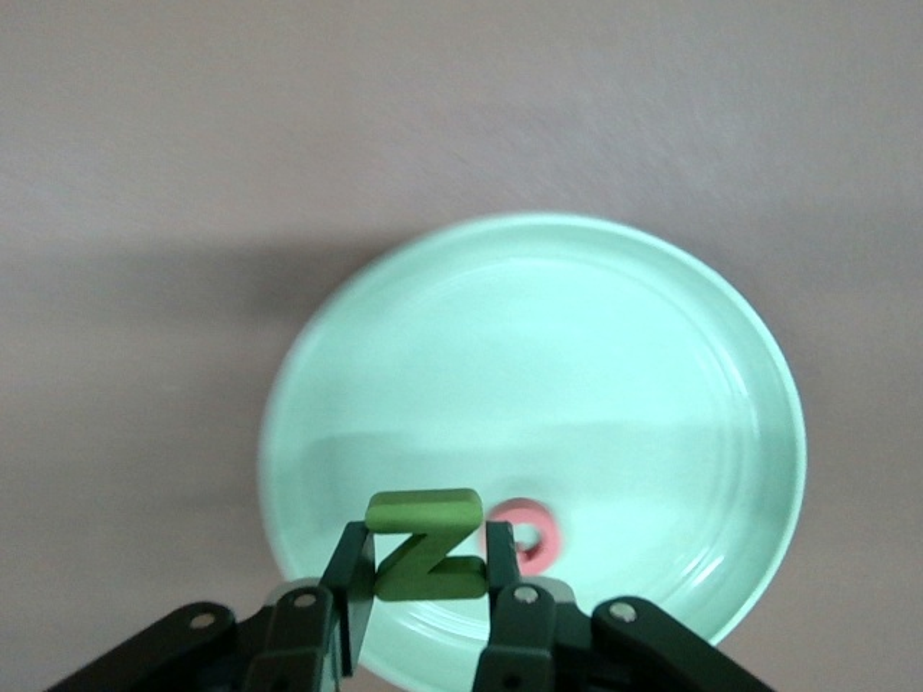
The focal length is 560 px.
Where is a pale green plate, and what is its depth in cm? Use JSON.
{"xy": [563, 361], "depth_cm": 21.1}
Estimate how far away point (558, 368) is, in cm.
21.2
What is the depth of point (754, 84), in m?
0.194
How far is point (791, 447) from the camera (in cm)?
19.7
